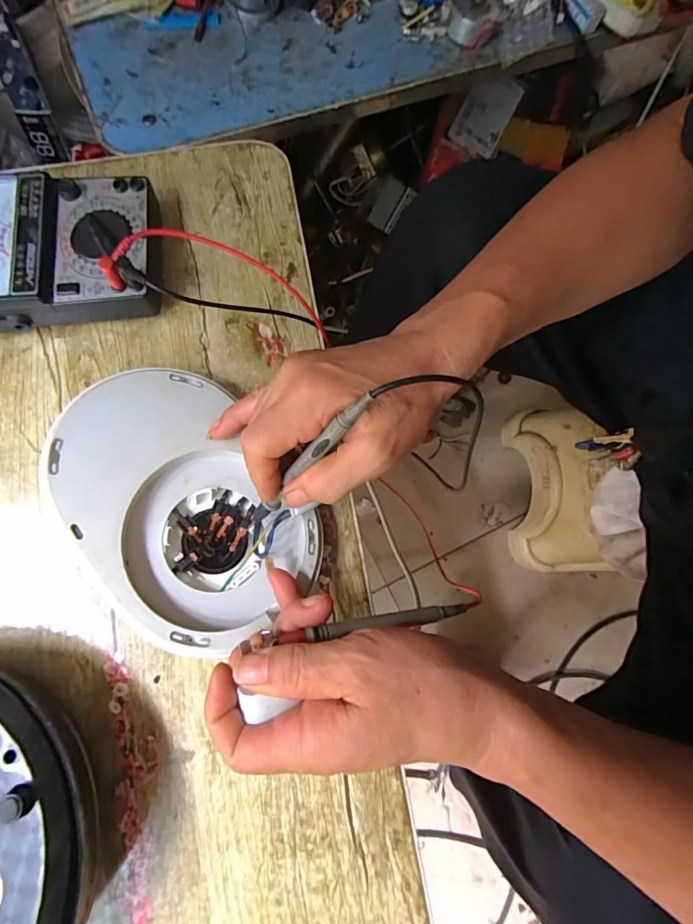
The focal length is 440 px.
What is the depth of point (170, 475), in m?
0.284
